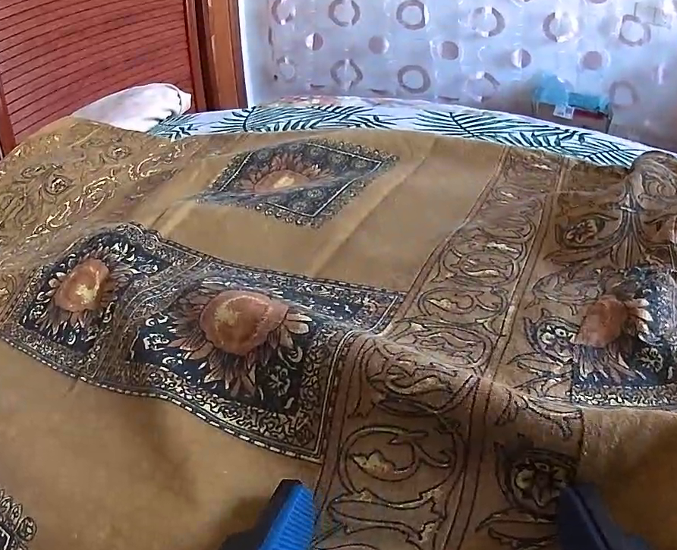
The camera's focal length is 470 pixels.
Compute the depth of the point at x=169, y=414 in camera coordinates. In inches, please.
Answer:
5.1
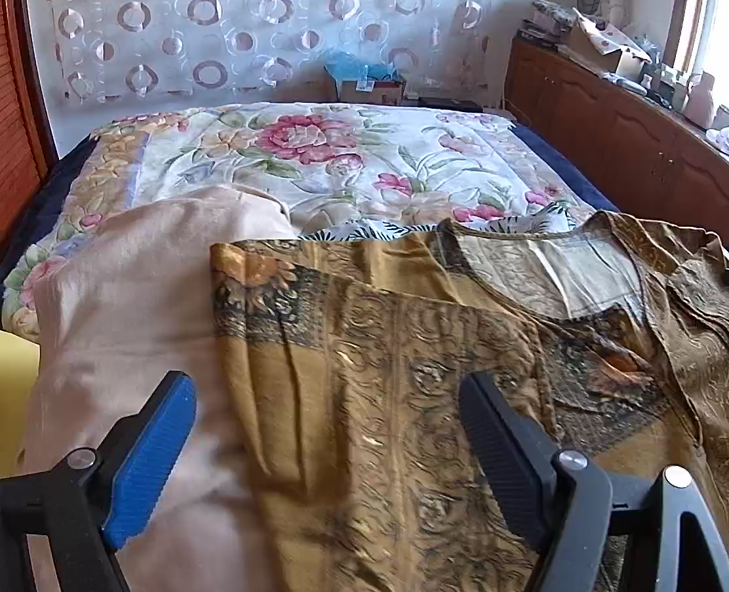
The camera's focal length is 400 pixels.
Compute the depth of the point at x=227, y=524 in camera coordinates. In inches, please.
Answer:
4.8
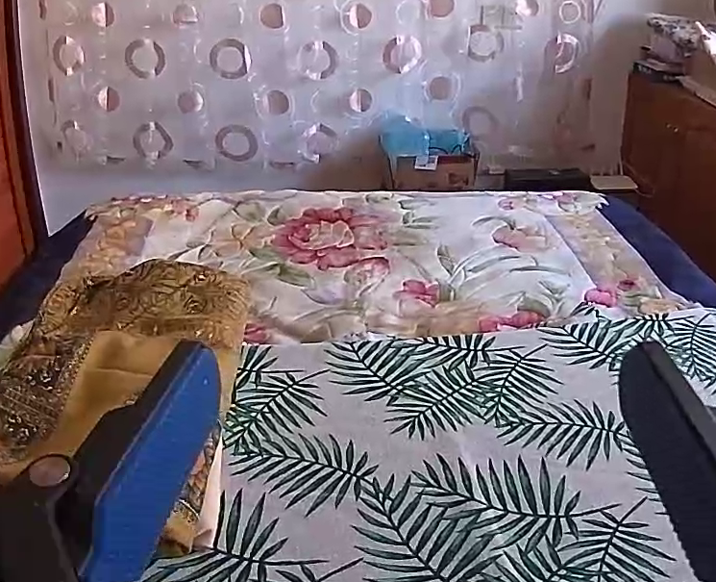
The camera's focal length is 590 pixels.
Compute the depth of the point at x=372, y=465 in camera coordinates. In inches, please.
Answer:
16.4
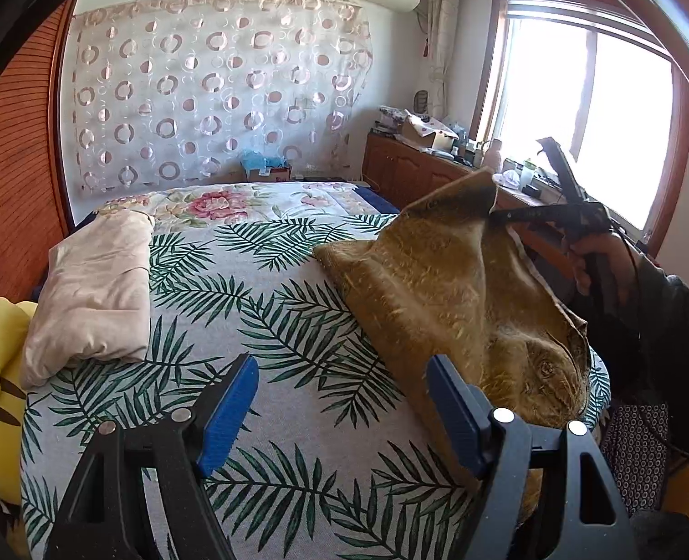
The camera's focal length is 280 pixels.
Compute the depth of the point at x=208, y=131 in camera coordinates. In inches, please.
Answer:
59.9
